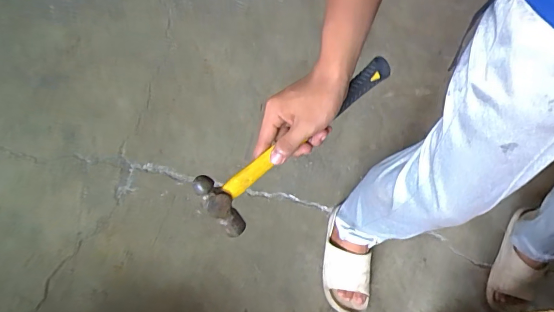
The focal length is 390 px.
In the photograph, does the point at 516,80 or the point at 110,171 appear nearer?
the point at 516,80

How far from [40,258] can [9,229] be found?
0.380ft

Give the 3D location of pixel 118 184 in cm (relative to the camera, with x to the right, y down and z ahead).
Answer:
(-40.5, 7.4, 98.8)

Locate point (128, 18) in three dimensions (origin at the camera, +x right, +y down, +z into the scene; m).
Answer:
(-0.478, -0.442, 1.240)

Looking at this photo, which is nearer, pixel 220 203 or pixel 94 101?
pixel 220 203

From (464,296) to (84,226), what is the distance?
3.067 ft

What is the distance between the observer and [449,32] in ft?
4.623

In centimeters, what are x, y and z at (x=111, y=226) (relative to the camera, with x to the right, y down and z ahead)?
(-39.8, 17.0, 92.8)

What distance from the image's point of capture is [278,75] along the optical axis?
4.048ft

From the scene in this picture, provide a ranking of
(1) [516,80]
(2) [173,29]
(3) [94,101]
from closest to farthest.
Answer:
(1) [516,80] < (3) [94,101] < (2) [173,29]

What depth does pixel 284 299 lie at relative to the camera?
910 millimetres

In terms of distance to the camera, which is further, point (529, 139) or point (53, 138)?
point (53, 138)

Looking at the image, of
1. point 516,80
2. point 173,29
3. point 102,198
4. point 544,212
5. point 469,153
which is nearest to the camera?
point 516,80

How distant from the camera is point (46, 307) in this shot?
82.3 cm

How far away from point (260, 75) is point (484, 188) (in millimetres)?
859

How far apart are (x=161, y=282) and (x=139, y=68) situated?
0.633 m

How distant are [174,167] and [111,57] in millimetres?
428

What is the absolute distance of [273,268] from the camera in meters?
0.943

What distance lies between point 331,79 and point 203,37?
3.023 ft

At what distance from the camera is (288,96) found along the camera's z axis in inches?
17.82

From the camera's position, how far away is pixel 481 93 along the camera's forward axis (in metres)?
0.426

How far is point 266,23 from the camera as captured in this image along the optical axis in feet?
4.383

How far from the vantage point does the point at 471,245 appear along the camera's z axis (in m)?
1.006
